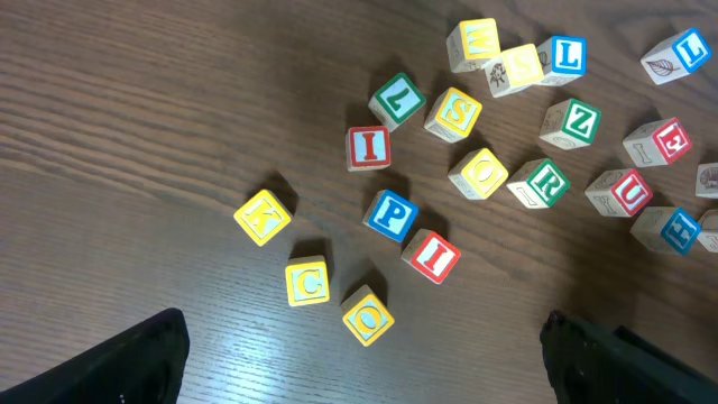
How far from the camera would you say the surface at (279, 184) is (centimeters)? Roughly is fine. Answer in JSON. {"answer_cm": 29}
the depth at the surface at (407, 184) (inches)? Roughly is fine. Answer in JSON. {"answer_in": 12}
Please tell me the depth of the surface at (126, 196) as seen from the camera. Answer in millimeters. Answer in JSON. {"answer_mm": 275}
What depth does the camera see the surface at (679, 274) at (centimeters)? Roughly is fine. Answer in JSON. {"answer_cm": 34}
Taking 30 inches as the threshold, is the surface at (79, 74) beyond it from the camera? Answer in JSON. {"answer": false}
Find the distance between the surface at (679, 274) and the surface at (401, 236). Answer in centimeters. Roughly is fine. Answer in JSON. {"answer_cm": 28}
